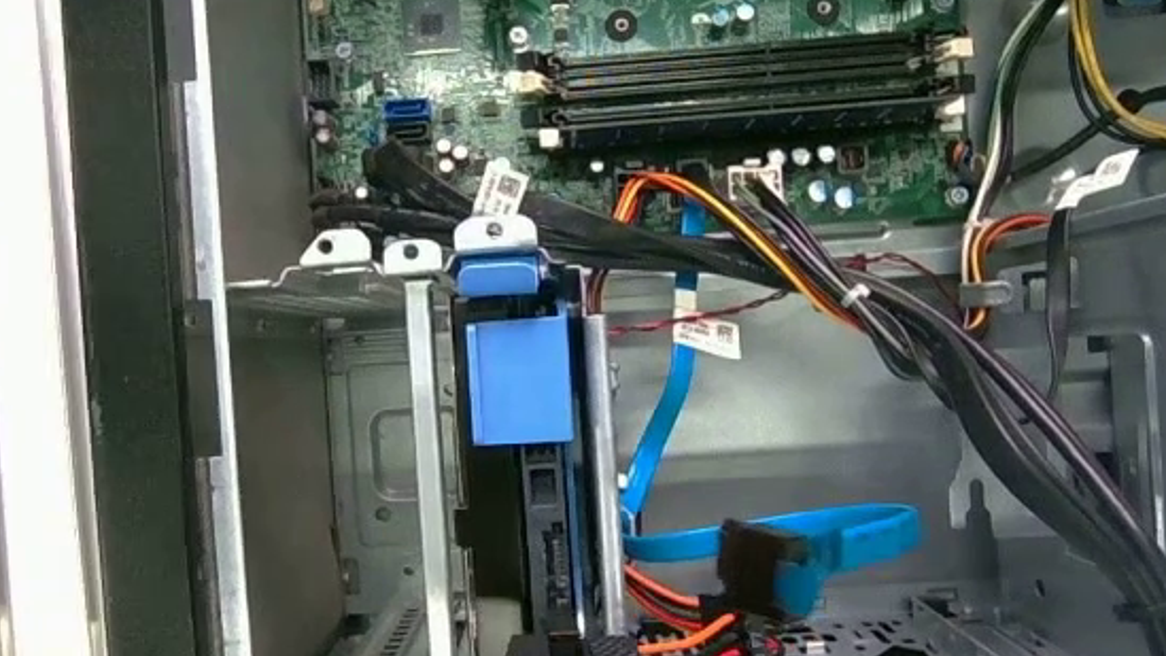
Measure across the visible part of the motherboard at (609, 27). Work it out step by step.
Real span: about 24.3 cm
Edges: (306, 27), (961, 27)
Span in the image = 961 - 306 = 655 px
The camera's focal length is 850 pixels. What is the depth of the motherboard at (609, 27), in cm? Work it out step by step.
Distance = focal length * real span / span in the image = 850 * 24.3 / 655 = 31.5 cm
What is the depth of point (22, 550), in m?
0.350
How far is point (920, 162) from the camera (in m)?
0.310
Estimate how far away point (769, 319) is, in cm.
33.1
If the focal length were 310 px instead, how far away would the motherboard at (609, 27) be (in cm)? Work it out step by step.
Distance = focal length * real span / span in the image = 310 * 24.3 / 655 = 11.5 cm
